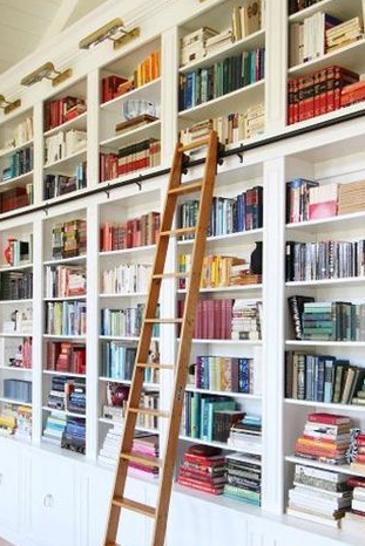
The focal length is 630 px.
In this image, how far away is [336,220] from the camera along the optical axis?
273 cm

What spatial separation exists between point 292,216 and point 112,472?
1903 millimetres

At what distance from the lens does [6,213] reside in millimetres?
5068

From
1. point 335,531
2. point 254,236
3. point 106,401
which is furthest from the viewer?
point 106,401

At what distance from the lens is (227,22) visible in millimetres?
3584

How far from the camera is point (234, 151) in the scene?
10.3 ft

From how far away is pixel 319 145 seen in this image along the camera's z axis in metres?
2.75

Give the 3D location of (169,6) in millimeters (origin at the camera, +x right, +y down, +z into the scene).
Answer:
(-59, -1432, 3629)

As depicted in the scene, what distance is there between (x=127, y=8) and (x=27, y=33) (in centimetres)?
149

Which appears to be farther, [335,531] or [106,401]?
[106,401]

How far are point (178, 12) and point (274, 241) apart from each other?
57.9 inches

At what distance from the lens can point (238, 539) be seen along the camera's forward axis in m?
2.79

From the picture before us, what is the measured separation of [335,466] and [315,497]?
18cm

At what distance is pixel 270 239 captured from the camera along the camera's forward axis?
2922 mm

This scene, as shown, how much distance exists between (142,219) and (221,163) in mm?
787

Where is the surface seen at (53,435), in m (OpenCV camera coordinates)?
(-0.91, 1.16, 4.49)

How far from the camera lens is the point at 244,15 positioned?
3202 millimetres

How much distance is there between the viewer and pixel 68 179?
4662 mm

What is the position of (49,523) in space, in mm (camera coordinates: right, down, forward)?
(-898, 1694, 4215)

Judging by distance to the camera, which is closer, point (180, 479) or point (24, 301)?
point (180, 479)

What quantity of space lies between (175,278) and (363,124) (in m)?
1.29

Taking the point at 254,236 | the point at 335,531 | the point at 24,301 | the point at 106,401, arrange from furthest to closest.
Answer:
the point at 24,301, the point at 106,401, the point at 254,236, the point at 335,531
